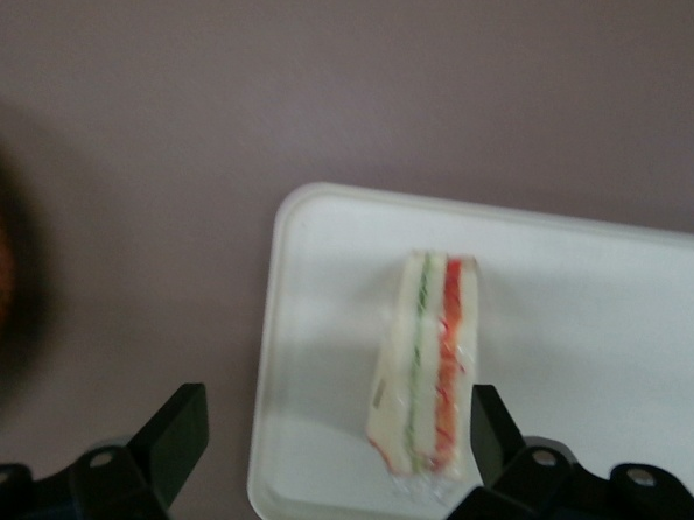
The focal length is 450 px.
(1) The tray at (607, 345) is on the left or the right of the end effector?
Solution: Right
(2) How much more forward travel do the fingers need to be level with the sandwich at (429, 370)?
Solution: Around 10.5 cm
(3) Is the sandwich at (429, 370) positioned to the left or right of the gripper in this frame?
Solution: Right
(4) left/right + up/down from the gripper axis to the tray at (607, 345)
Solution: 18.2 cm to the right, 4.8 cm down
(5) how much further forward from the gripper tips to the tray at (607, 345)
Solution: Around 16.0 cm
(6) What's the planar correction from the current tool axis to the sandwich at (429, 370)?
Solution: 4.5 cm to the right, 4.1 cm down
